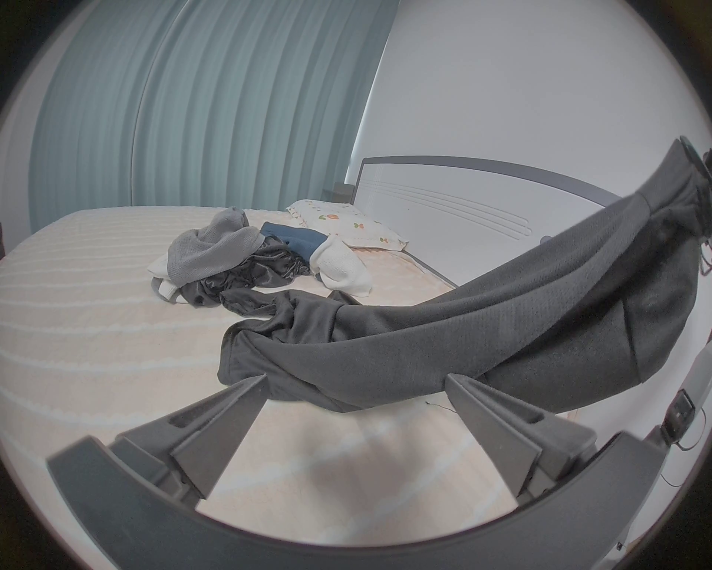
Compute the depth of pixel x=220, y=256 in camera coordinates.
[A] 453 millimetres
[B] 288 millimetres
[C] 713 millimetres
B
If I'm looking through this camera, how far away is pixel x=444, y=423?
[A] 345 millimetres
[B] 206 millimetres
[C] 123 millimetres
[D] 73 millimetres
B
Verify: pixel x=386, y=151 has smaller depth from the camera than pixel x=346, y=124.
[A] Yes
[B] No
A
